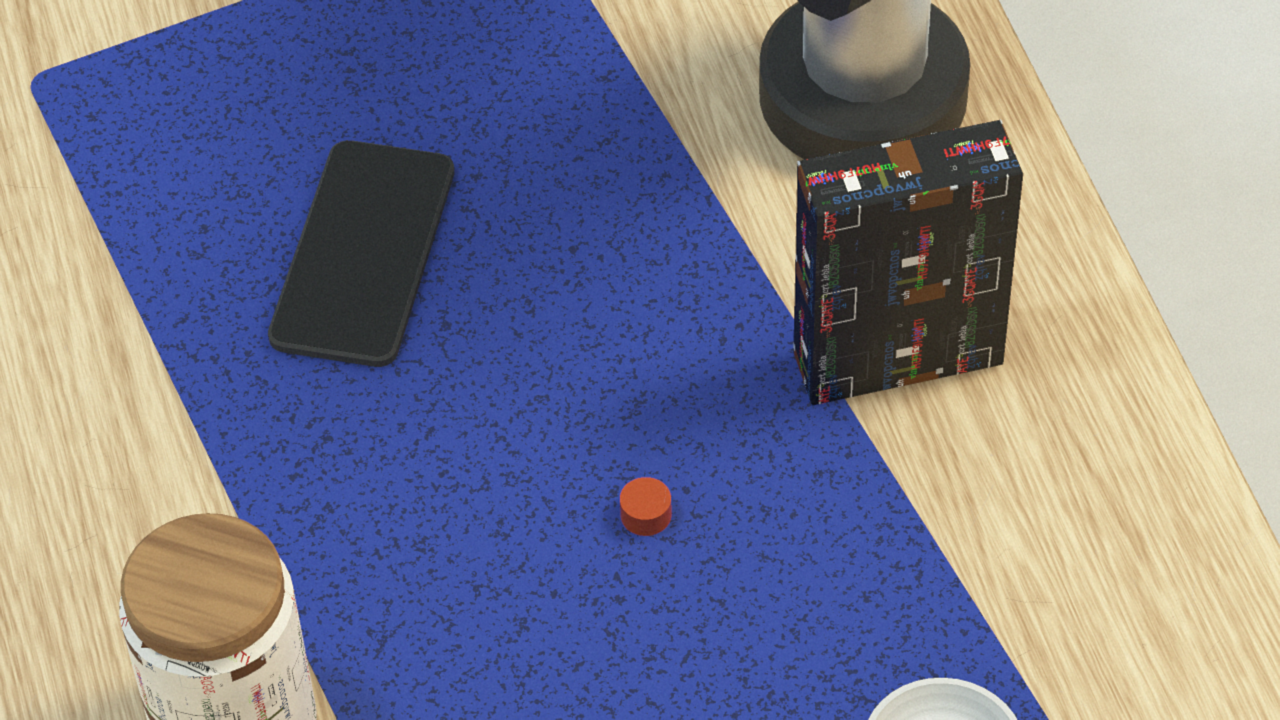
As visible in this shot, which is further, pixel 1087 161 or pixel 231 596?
pixel 1087 161

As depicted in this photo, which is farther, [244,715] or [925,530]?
[925,530]

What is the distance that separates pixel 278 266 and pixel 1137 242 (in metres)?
0.994

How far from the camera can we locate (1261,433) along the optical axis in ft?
8.155

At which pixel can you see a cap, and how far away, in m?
(645, 506), 1.671 m

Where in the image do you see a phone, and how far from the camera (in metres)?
(362, 254), 1.780 metres

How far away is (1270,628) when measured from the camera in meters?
1.639

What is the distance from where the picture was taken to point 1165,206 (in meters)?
2.617

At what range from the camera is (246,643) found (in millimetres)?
1504

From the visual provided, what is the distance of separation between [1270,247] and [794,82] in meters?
0.879

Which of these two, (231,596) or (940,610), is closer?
(231,596)

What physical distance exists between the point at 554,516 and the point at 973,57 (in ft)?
1.246

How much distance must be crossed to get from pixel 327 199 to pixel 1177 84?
1079 millimetres

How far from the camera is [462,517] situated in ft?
5.538

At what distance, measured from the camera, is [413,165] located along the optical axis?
1816mm

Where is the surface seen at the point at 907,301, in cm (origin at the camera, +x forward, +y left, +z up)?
(167.3, -13.3, 2.9)

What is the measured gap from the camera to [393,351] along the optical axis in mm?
1742

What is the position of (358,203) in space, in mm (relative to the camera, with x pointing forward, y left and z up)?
(1801, 151, 84)

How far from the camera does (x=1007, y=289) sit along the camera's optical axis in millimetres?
1685
